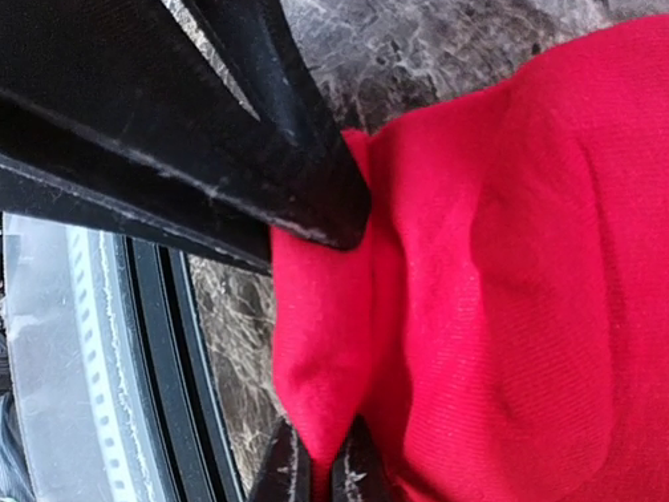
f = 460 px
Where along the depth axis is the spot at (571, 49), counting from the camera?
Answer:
I'd say 0.056 metres.
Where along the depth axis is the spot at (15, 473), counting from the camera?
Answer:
I'd say 0.634 metres.
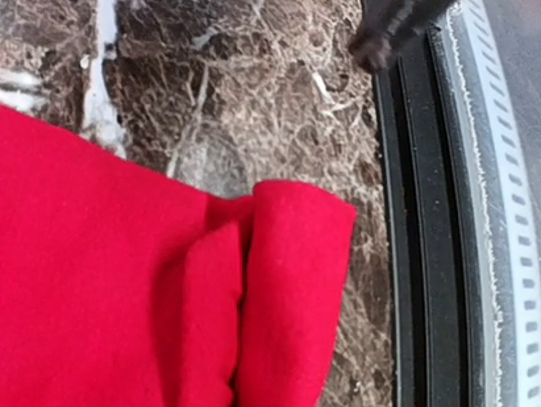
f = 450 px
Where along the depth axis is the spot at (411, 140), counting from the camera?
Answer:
I'd say 0.168 metres.
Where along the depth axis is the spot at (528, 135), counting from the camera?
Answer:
I'd say 0.245 metres.
